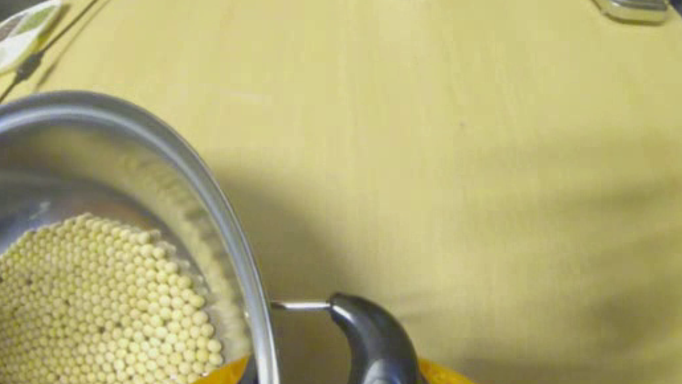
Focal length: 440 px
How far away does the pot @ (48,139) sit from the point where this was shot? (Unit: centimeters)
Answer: About 16.3 cm from the camera.
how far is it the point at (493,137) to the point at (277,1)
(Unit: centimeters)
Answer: They're about 22.1 cm apart.
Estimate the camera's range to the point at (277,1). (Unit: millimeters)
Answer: Roughly 321 mm from the viewpoint.
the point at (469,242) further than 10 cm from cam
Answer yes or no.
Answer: yes
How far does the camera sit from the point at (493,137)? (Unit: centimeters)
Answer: 23.3 cm from the camera.
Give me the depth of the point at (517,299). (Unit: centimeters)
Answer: Looks like 18.2 cm.
